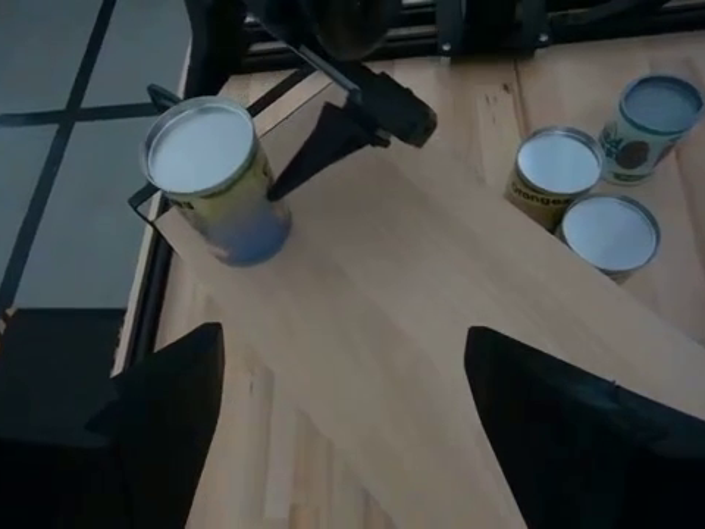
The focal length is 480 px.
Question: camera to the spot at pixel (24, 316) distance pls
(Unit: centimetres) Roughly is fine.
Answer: It's about 137 centimetres away.

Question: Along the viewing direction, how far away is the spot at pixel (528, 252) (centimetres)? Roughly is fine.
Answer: It's about 32 centimetres away.

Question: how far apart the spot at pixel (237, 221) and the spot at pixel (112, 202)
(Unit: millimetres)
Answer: Looks like 1554 millimetres.

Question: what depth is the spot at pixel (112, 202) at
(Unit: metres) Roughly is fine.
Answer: Its depth is about 1.62 metres.

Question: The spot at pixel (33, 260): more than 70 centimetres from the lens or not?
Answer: yes

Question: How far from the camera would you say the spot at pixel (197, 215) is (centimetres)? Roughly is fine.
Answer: Its depth is about 28 centimetres.

